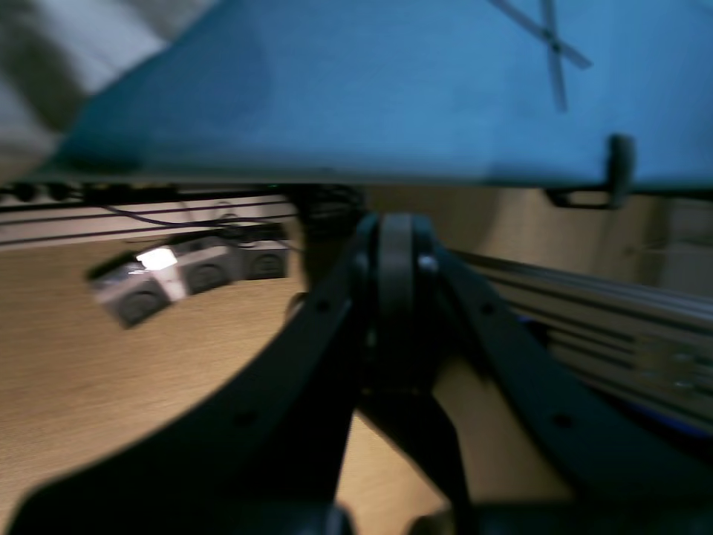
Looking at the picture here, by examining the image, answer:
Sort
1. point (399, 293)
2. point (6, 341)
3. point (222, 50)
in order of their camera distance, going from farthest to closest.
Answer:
point (6, 341) > point (222, 50) > point (399, 293)

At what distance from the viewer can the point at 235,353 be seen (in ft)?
3.168

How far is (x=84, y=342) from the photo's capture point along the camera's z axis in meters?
0.814

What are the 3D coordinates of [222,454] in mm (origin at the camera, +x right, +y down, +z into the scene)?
(-17, 24, 54)

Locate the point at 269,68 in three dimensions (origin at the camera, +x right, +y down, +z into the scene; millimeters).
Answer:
(-40, -95, 201)

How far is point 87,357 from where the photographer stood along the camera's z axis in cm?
82.2

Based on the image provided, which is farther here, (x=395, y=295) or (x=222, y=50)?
(x=222, y=50)

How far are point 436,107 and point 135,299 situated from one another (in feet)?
2.494

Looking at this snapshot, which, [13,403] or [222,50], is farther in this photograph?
[13,403]

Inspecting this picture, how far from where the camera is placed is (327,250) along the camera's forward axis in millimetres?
1017

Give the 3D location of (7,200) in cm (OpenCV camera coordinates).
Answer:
(-53.3, -10.4, 69.0)

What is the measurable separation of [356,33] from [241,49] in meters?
0.060

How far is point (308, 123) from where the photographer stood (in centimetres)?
21.0

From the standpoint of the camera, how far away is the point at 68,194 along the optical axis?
0.728 m

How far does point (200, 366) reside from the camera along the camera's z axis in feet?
3.051

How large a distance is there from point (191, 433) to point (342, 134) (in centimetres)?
18.6

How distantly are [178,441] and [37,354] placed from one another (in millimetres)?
910

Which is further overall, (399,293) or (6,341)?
(6,341)

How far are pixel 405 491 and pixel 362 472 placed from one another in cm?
22.8

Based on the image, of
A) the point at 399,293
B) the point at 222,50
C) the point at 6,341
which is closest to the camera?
the point at 399,293

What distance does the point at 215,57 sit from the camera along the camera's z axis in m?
0.191

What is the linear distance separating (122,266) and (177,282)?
0.098 m

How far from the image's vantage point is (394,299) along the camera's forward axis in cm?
9.5
